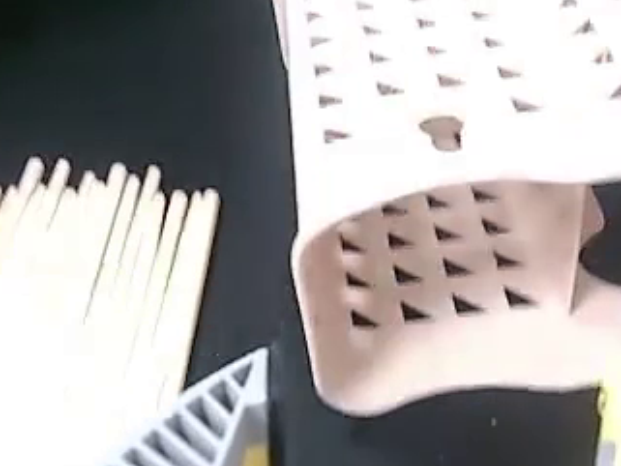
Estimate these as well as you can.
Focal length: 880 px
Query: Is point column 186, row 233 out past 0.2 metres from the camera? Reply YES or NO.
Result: YES
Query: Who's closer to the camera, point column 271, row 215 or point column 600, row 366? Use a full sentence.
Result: Out of point column 271, row 215 and point column 600, row 366, closest to the camera is point column 600, row 366.
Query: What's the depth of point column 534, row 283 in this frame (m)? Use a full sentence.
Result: Point column 534, row 283 lies at roughly 0.266 metres from the camera.
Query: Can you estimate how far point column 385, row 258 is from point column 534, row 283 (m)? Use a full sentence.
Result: The Euclidean distance from point column 534, row 283 to point column 385, row 258 measures 0.046 metres.
